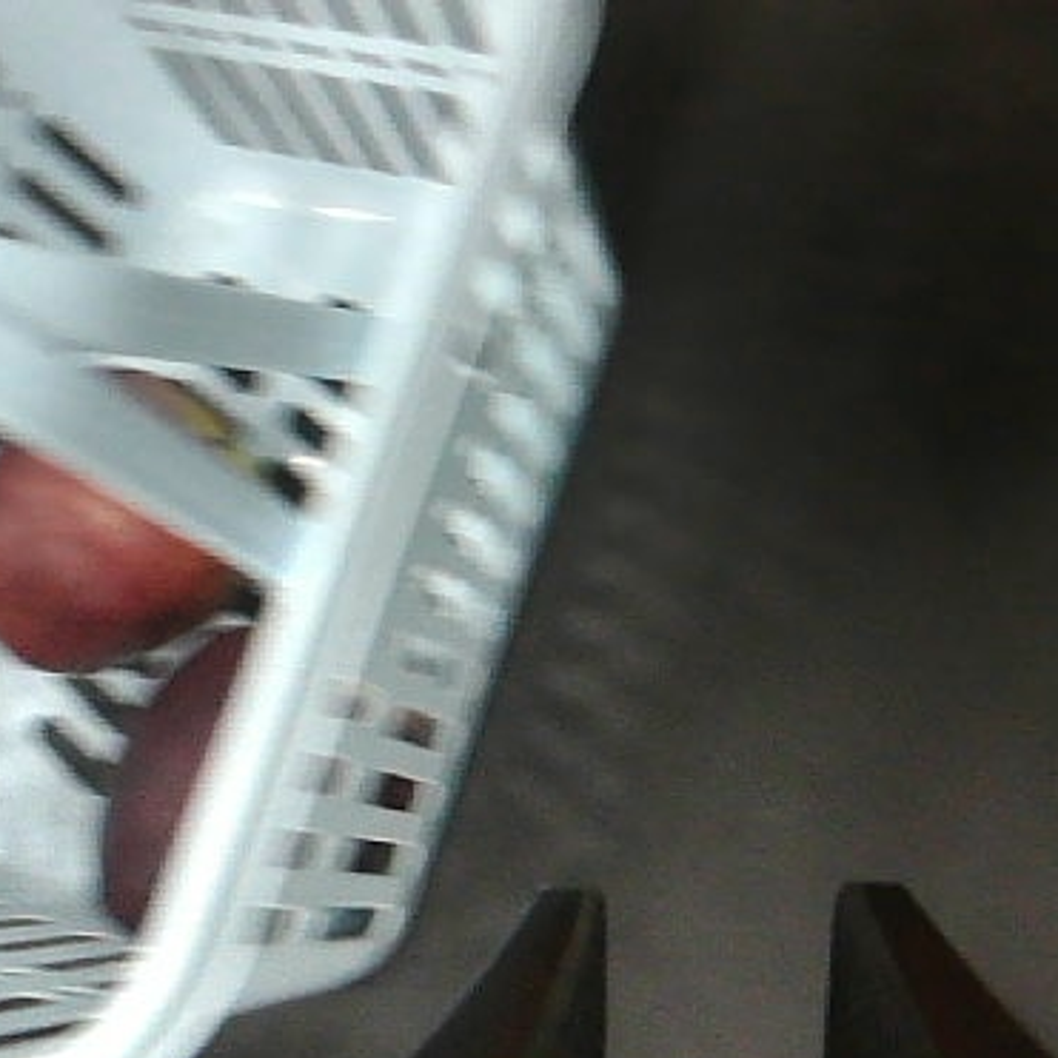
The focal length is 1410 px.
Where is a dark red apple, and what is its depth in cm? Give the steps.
Position in the image: (166, 742)
Endpoints: (107, 904), (205, 643)
Apparent size = sqrt((205 - 107)**2 + (904 - 643)**2) = 279 px
Physical size ~ 6.6 cm
Depth = focal length * physical size / apparent size = 1410 * 6.6 / 279 = 33.4 cm
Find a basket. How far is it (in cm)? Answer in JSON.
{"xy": [306, 212], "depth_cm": 43.5}
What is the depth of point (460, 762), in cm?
39.3
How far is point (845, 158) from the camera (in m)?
0.420
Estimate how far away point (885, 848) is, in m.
0.374
